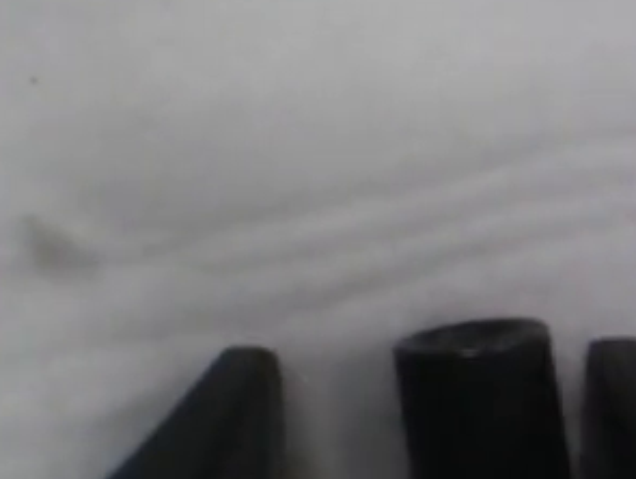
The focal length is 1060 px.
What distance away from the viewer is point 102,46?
0.398 feet

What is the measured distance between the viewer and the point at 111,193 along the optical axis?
0.122 meters

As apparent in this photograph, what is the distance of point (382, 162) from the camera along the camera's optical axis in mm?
122

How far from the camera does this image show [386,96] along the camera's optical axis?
122mm

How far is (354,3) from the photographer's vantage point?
0.399ft

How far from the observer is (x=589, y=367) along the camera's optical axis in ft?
0.372

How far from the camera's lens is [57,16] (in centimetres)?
12.1

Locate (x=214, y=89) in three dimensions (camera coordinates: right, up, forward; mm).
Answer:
(-12, 17, 122)

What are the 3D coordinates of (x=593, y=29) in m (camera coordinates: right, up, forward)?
(0.033, 0.025, 0.122)

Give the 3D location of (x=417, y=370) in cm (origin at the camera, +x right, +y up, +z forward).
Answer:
(1.0, -1.3, 11.1)

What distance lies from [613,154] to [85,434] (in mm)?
68

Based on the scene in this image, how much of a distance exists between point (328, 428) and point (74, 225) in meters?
0.037

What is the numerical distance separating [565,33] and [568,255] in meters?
0.026

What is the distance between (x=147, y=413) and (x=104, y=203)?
24mm

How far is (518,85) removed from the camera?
0.401 feet

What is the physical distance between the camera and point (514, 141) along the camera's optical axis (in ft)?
0.402

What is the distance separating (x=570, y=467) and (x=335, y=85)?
4.9 centimetres

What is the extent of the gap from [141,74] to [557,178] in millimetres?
50
